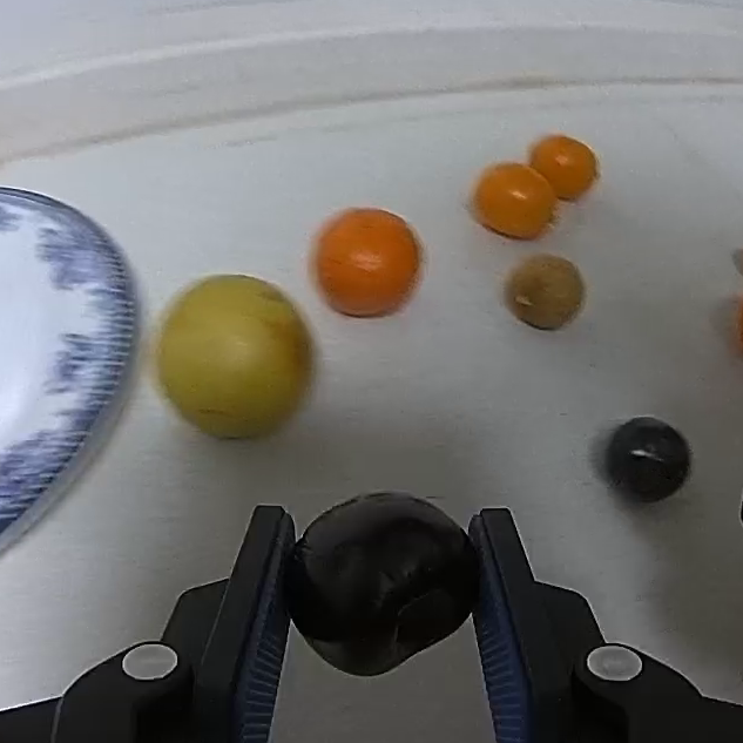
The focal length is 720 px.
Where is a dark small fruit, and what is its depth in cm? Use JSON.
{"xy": [646, 457], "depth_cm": 20.3}
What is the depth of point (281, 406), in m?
0.21
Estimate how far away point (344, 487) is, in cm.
21.2
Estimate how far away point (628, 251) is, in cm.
31.4
